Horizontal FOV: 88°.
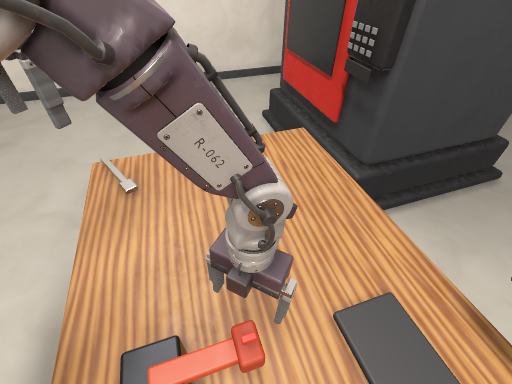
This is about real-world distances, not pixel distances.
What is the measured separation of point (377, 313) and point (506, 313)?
4.474 feet

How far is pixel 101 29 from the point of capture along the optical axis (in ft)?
0.435

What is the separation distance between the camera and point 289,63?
7.567 feet

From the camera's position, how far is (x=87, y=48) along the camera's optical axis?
0.125 meters

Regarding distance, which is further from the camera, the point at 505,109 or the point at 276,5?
the point at 276,5

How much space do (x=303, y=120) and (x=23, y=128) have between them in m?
2.882

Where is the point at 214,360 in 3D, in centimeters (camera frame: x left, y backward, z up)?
(6.9, -44.5, -28.1)

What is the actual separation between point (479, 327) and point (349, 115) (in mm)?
1409

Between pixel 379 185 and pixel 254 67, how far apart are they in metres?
2.984

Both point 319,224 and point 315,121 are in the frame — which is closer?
point 319,224

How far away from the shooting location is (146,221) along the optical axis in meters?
0.818

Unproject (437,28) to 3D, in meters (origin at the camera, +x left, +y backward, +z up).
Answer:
(-0.852, -1.254, 0.768)

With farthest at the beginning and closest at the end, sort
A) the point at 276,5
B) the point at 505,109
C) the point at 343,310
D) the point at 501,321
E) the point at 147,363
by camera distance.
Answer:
the point at 276,5 → the point at 505,109 → the point at 501,321 → the point at 343,310 → the point at 147,363

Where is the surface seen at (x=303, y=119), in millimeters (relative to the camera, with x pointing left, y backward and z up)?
(-403, -2263, 615)

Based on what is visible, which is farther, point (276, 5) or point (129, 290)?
point (276, 5)

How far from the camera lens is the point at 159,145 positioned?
188mm

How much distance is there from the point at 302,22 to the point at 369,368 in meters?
2.131

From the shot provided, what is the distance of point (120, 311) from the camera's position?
2.017 ft

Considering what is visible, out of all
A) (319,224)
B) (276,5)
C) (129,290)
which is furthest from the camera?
(276,5)

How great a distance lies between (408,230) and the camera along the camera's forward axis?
1807 mm

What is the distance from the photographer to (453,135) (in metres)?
1.832

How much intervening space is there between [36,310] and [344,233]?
160.6 cm

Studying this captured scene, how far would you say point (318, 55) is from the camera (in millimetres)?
1841
